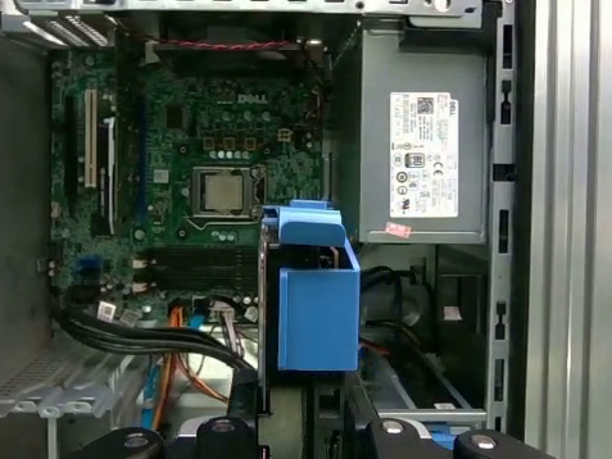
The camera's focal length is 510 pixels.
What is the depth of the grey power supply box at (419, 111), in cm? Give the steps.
Physical size ≈ 13.0 cm
Edges: (419, 28), (419, 241)
Size in the image = 241 − 28 = 213 px
Distance = focal length × physical size / size in the image = 510 × 13.0 / 213 = 31.1 cm
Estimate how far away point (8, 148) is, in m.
0.38
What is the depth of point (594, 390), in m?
0.48
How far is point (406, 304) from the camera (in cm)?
46.8
